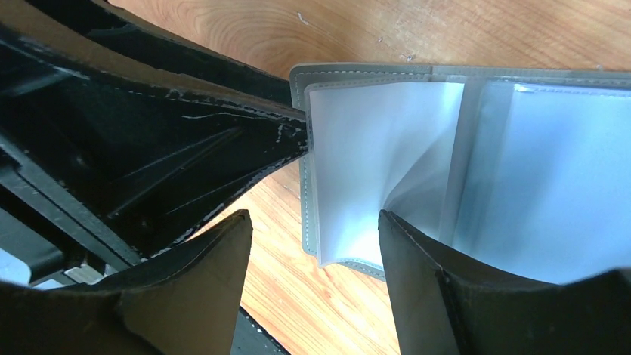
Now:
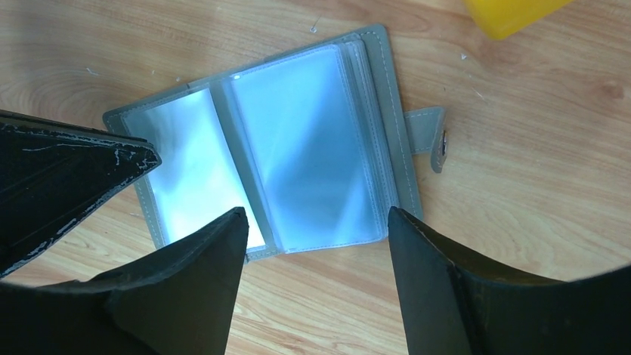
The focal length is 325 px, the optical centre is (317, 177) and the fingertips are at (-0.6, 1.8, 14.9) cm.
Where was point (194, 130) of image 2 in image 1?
[420, 130]
